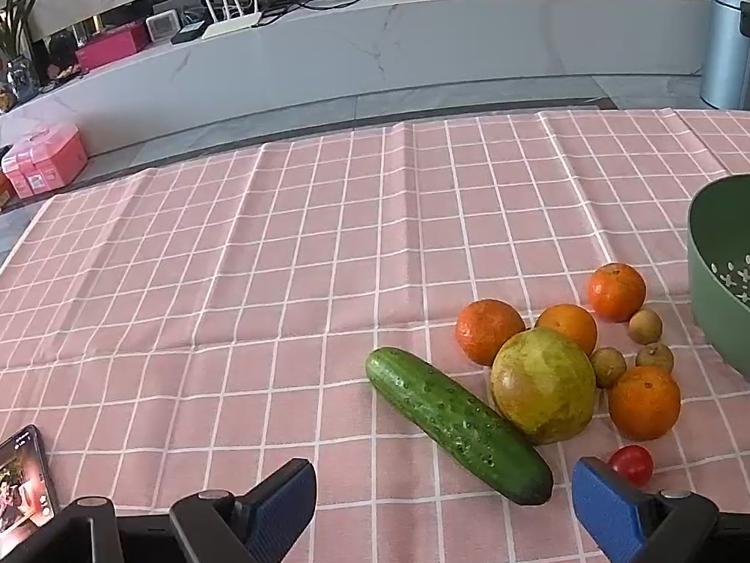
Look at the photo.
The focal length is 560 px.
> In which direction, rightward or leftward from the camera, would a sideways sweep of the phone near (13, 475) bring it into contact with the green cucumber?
Rightward
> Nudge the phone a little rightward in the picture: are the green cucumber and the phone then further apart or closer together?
Closer together
